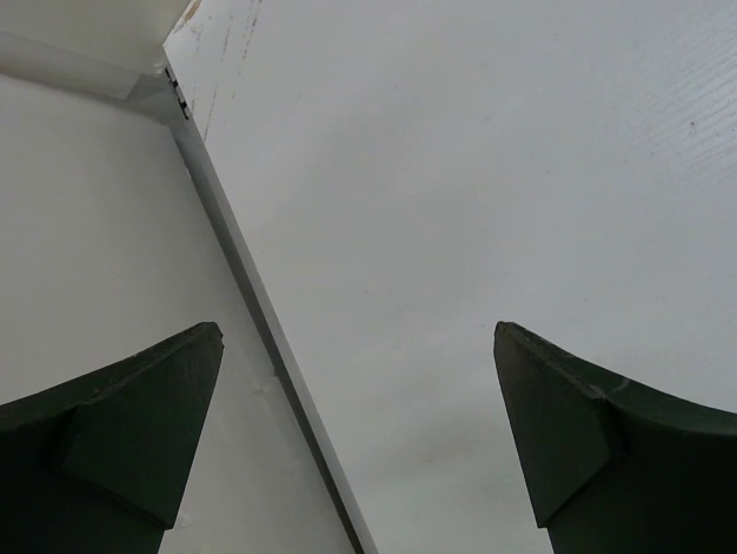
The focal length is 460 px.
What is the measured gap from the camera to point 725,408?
23.8 centimetres

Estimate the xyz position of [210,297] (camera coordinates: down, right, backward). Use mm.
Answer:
(22, -171, -497)

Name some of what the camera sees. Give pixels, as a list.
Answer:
- metal edge strip (263, 312)

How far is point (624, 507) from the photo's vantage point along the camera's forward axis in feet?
0.24

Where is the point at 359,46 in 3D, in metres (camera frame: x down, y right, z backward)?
(-0.176, -0.007, -0.353)

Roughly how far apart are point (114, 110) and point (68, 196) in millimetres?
156

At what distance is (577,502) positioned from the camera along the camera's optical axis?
0.09 metres

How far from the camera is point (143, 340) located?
416 mm

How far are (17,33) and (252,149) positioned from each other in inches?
9.42

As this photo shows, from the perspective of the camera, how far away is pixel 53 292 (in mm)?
379

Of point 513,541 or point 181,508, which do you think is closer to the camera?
point 513,541

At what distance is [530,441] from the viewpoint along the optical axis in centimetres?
11.6

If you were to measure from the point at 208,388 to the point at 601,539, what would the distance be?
111 millimetres

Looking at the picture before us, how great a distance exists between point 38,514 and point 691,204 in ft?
0.95

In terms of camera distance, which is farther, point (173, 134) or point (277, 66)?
point (173, 134)

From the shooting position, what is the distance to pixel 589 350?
0.28 m

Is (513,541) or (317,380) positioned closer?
(513,541)

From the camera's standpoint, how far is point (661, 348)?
0.832ft
